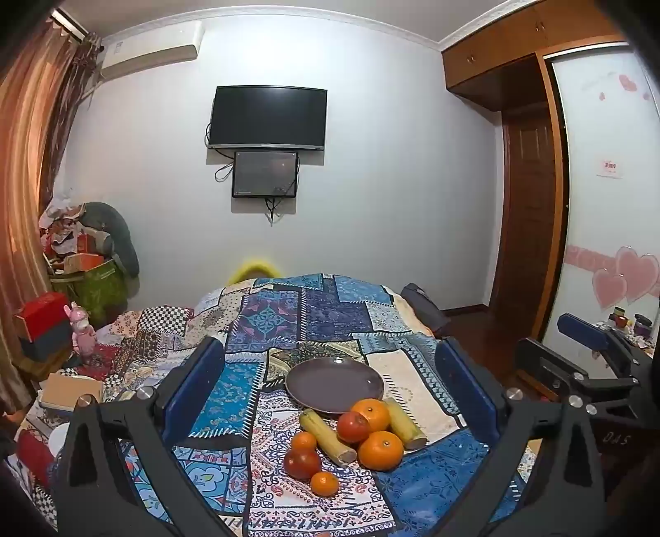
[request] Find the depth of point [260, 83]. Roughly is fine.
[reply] I'd estimate 1.3 m.
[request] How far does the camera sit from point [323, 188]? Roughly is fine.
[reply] I'd say 1.6 m.
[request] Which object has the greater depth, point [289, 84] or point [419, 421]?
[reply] Point [289, 84].
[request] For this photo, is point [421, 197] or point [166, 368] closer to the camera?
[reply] Point [166, 368] is closest.
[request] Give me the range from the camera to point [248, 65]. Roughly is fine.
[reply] Roughly 1.2 m.
